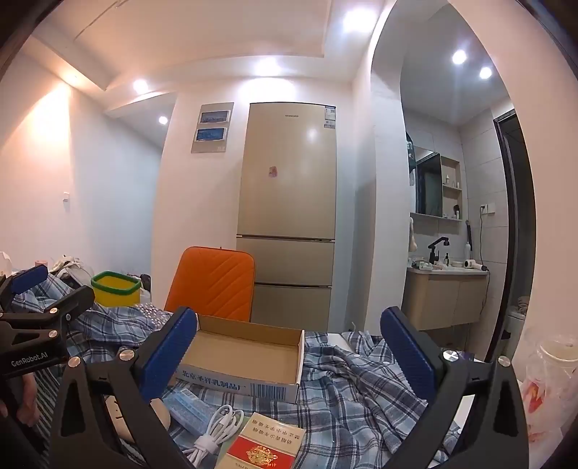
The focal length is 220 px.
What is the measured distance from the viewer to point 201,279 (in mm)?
762

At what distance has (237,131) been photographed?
1649 millimetres

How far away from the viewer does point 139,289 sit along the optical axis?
475 millimetres

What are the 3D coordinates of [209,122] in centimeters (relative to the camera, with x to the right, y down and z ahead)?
(-69.1, -105.9, 164.6)

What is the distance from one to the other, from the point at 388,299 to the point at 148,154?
374.0 cm

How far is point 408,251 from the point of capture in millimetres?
1244

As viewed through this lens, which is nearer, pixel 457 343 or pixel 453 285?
pixel 453 285

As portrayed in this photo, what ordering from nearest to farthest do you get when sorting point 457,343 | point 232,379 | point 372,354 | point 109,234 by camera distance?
1. point 232,379
2. point 372,354
3. point 457,343
4. point 109,234

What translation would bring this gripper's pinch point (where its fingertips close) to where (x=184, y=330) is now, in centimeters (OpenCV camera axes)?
(-5.1, 0.5, -3.8)

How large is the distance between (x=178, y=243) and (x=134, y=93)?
1.925 metres

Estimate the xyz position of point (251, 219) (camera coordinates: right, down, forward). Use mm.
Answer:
(-192, -127, 1148)

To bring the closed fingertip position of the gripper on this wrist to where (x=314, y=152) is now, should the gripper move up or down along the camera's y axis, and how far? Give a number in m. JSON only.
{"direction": "up", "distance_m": 0.536}

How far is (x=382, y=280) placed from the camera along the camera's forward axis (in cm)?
121.9

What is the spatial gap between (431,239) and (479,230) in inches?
20.97

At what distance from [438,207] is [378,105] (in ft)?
3.253

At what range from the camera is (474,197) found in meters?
1.508

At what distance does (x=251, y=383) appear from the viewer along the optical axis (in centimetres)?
25.4

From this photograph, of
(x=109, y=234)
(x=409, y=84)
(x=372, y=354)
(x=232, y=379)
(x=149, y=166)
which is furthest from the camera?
(x=149, y=166)

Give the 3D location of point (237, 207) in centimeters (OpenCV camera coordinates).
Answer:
(-39.6, -27.3, 166.1)

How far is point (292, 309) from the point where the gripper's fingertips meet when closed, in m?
1.072

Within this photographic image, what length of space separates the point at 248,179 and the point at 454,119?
2157mm

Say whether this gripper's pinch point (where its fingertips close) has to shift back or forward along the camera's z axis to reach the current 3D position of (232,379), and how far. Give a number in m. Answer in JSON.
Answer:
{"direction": "forward", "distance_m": 0.127}

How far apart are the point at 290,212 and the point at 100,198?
2.664 metres

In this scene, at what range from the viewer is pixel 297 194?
1144 millimetres

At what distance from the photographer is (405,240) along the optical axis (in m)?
1.212

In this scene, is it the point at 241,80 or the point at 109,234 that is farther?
the point at 109,234
